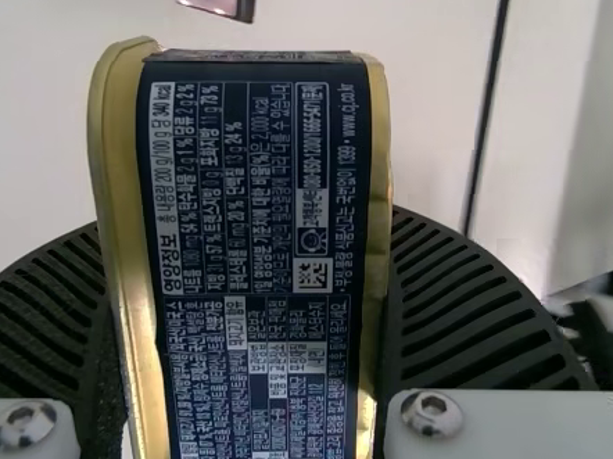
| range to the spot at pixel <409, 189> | 53.9 cm. |
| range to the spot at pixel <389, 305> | 9.7 cm. |
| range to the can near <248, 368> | 10.3 cm. |
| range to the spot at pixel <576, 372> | 8.2 cm. |
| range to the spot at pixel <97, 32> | 28.9 cm. |
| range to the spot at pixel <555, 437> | 6.6 cm. |
